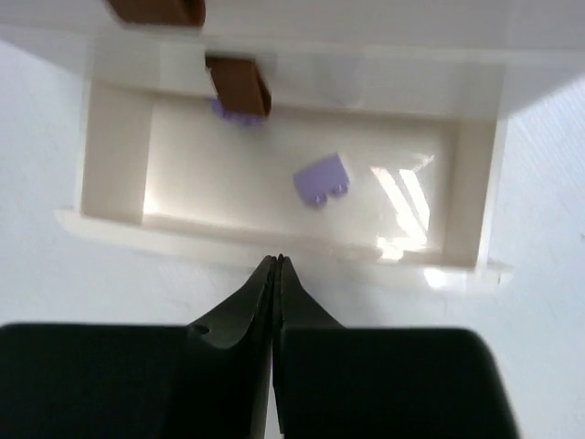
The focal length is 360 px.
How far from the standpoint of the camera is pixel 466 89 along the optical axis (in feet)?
0.447

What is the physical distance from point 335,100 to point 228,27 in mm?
73

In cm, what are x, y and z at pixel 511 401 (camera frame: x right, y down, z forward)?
(15.6, 12.6, 25.3)

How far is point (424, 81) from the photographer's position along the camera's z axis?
13.4cm

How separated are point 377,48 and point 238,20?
0.043 meters

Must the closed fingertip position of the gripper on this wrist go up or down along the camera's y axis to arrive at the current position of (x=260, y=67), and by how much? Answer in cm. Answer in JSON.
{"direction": "up", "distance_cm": 7.9}

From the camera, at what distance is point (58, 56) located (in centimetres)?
17.1

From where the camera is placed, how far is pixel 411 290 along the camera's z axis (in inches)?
10.28

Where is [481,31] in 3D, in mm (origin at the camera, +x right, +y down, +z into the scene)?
(50, -51, 94)

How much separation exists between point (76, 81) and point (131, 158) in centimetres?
10.1

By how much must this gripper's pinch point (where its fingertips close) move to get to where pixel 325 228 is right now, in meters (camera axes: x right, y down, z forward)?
(0.031, -0.014, 0.120)

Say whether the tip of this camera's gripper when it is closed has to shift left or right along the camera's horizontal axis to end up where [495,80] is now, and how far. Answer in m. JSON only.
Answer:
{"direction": "right", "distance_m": 0.078}

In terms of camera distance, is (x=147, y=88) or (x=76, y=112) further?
(x=76, y=112)

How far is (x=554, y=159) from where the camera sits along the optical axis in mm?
240

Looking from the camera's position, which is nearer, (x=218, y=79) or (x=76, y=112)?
(x=218, y=79)

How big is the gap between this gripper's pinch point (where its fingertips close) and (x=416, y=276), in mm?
81

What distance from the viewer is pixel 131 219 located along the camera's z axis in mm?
272

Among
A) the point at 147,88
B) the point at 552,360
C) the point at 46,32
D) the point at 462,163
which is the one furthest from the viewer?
the point at 552,360

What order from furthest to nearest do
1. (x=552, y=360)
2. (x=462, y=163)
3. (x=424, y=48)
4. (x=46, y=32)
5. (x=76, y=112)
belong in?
(x=76, y=112) > (x=552, y=360) > (x=462, y=163) > (x=46, y=32) > (x=424, y=48)

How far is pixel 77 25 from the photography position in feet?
0.422

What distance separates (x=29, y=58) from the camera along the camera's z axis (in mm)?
306

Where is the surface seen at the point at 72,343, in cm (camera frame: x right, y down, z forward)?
(-2.0, 1.1, 3.3)

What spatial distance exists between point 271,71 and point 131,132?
6.32 inches

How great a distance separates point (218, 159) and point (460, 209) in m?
0.177

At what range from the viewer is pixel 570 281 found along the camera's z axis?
242mm

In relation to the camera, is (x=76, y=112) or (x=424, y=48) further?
(x=76, y=112)

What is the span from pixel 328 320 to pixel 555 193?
236 millimetres
